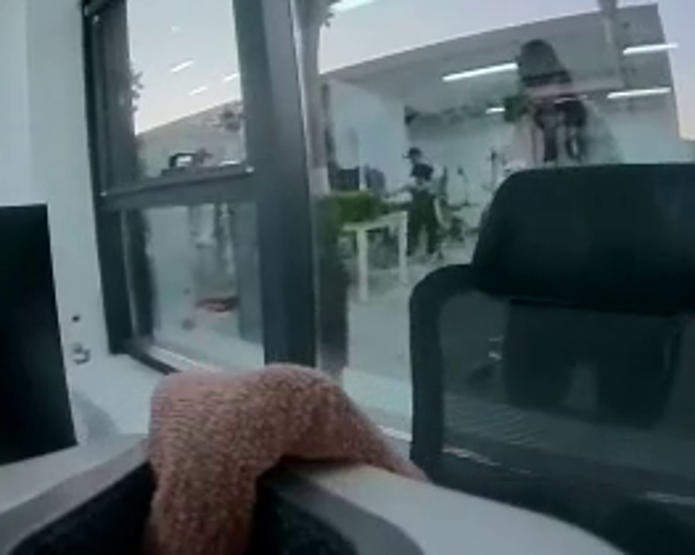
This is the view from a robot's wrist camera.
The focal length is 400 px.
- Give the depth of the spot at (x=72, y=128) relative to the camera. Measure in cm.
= 125.2
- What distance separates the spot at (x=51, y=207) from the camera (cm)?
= 120.7
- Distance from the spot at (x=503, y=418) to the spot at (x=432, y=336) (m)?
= 0.141
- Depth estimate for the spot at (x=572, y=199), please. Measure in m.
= 0.516
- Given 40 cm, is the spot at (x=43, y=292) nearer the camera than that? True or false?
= false
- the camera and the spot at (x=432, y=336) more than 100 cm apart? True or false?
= false
